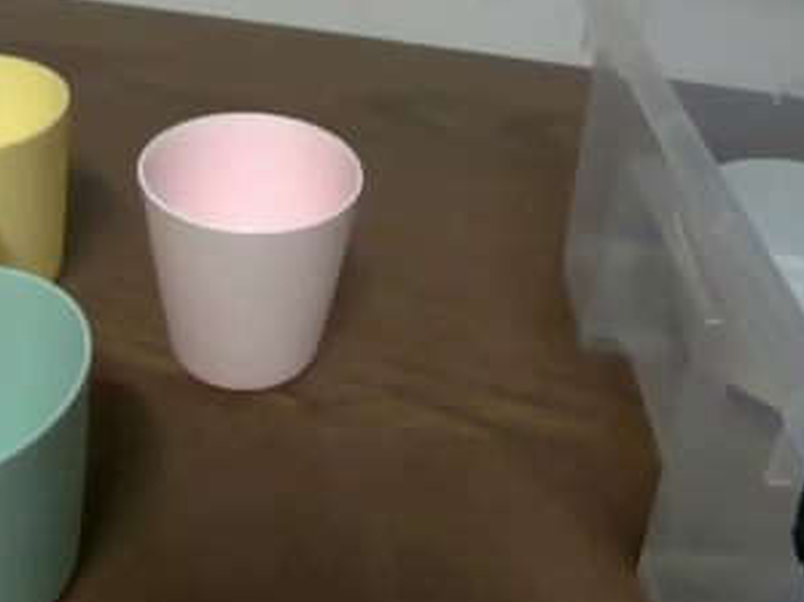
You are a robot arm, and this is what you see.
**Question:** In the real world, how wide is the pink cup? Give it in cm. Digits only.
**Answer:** 6.6

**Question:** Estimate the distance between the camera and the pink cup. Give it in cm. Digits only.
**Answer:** 27.8

